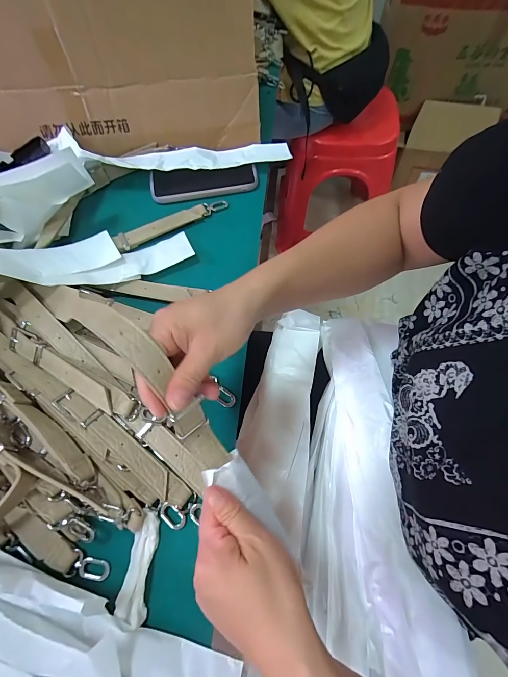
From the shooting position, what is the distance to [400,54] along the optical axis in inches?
39.72

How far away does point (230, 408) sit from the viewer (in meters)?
0.37

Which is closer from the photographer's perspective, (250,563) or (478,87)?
(250,563)

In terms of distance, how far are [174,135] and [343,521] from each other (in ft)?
2.14

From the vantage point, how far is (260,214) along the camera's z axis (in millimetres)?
508

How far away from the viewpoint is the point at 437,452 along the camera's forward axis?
9.71 inches

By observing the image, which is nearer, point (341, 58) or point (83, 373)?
point (83, 373)

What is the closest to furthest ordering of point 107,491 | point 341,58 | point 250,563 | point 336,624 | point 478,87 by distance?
1. point 250,563
2. point 107,491
3. point 336,624
4. point 341,58
5. point 478,87

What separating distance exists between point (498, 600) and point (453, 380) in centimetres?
13.5

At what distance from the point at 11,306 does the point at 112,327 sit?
0.29 m

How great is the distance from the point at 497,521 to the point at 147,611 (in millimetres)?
302

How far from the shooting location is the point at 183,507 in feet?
1.07

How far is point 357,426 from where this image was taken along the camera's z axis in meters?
0.39

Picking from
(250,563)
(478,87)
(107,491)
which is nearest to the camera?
(250,563)

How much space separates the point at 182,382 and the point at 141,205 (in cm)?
40.0

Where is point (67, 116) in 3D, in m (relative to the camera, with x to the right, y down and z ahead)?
(-0.308, -0.367, 0.523)

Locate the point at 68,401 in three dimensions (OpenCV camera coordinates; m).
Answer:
(-0.205, 0.070, 0.350)

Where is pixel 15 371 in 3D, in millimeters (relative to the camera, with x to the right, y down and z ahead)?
(-281, 39, 372)

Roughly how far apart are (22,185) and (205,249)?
0.796 feet

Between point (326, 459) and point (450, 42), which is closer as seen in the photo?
point (326, 459)

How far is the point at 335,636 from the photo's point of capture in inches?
14.86

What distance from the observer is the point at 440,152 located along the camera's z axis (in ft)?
3.98

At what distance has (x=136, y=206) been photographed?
515 millimetres
